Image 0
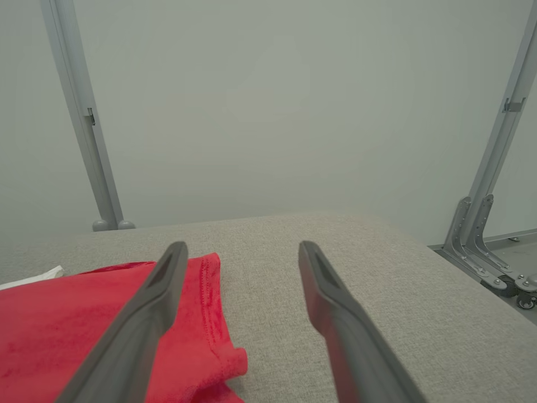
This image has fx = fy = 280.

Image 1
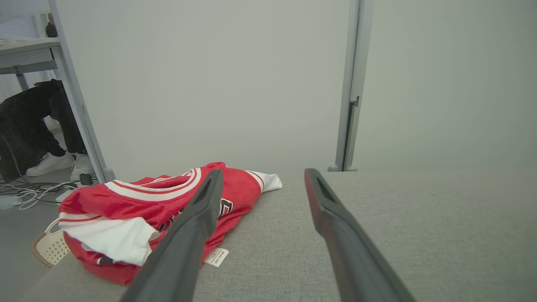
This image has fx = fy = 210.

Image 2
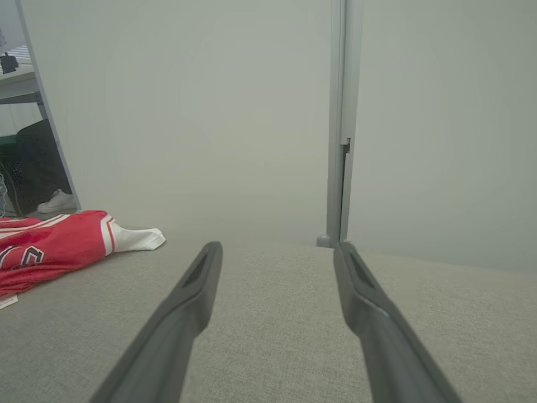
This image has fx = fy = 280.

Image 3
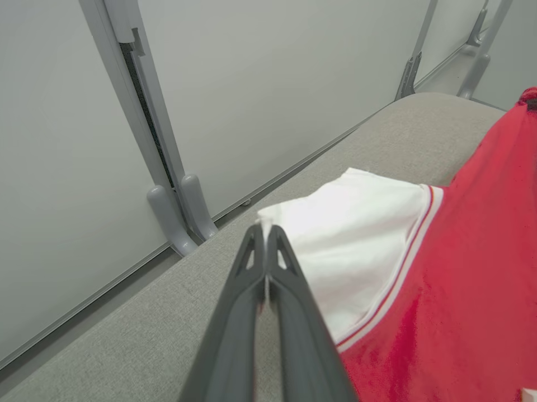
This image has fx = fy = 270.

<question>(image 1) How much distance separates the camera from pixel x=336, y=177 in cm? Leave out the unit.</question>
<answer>46.1</answer>
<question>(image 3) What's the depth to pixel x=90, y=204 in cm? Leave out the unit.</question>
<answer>44.6</answer>
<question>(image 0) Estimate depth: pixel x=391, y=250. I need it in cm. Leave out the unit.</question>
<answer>33.8</answer>
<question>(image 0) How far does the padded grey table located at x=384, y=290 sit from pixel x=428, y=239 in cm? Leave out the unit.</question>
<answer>71.6</answer>
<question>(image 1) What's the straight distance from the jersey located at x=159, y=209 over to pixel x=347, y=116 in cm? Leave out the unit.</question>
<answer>67.3</answer>
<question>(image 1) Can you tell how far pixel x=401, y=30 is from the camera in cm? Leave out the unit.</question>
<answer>60.1</answer>
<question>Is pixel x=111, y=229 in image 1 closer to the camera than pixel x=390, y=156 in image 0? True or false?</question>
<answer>True.</answer>
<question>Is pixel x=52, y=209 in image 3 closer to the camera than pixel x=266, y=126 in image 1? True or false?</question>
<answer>True.</answer>
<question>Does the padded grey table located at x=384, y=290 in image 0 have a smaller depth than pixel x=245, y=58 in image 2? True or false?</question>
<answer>True.</answer>
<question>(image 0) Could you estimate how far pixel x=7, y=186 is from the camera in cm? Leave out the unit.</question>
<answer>56.0</answer>
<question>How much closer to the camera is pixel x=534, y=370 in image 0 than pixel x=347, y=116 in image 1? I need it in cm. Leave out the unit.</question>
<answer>52.9</answer>
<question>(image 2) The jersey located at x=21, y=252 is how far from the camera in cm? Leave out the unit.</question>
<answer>34.5</answer>
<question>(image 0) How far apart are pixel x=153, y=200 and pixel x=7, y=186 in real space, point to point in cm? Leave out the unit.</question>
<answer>32.6</answer>
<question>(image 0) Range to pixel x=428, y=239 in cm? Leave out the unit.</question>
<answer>87.5</answer>
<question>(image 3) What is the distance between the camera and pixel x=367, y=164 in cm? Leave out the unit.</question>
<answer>39.3</answer>
